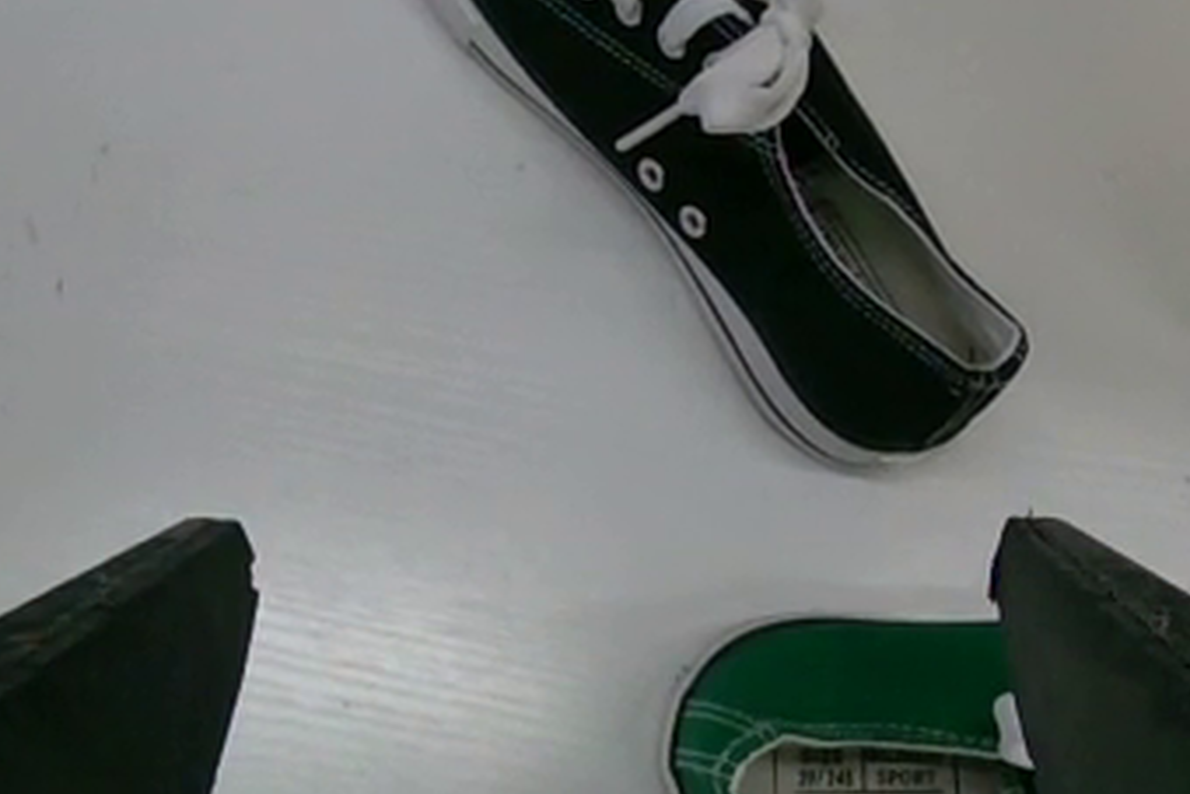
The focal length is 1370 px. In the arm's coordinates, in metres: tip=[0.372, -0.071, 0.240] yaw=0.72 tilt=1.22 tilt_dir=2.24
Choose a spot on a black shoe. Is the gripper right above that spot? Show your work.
Black shoe: pixel (701, 180)
Going straight down, the gripper lands at: (544, 726)
Offset right in the picture: about 0.035 m
Offset up in the picture: about 0.132 m
Picture right, in the arm's axes = (cos(yaw), sin(yaw)) = (cos(0.72), sin(0.72)) = (0.752, 0.659)
Picture up, in the arm's axes = (-sin(yaw), cos(yaw)) = (-0.659, 0.752)
Move = offset right * picture right + offset up * picture up = 0.035 * (0.752, 0.659) + 0.132 * (-0.659, 0.752) = (-0.061, 0.122) m
New position = tip + move = (0.372, -0.071) + (-0.061, 0.122) = (0.311, 0.051) m
Length of the move = sqrt((-0.061)^2 + 0.122^2) = 0.136 m
Lined up (within 0.02 m)? 0.136 >= 0.02, so no
